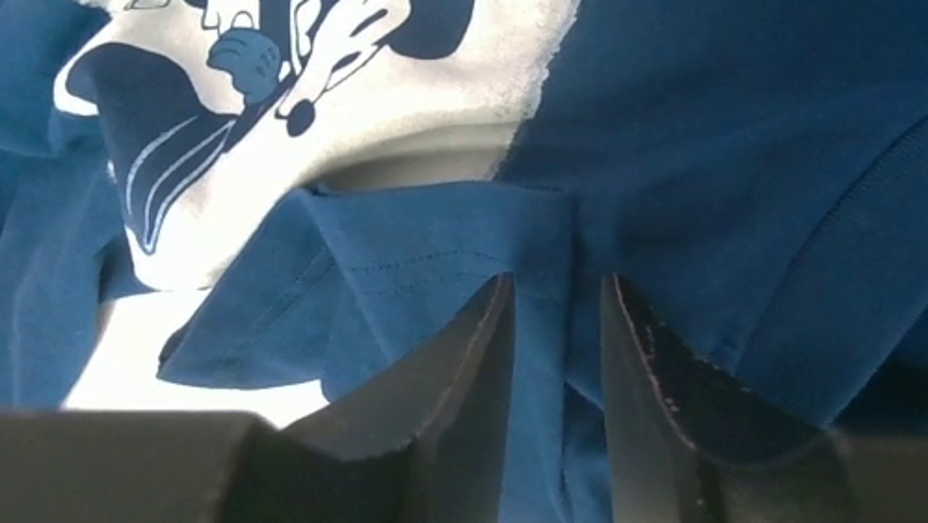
Operator: Question for the scene: gripper goes 70 mm ahead in its facing direction — is the navy cloth at pixel (800, 41) still beyond it?
Robot: Nope
Operator: Where does the navy cloth at pixel (800, 41) sit laterally compared with the fingertips? Answer in a sentence.
Robot: Centering the tool tip on the navy cloth at pixel (800, 41) calls for a sideways translation of 49 mm to the right.
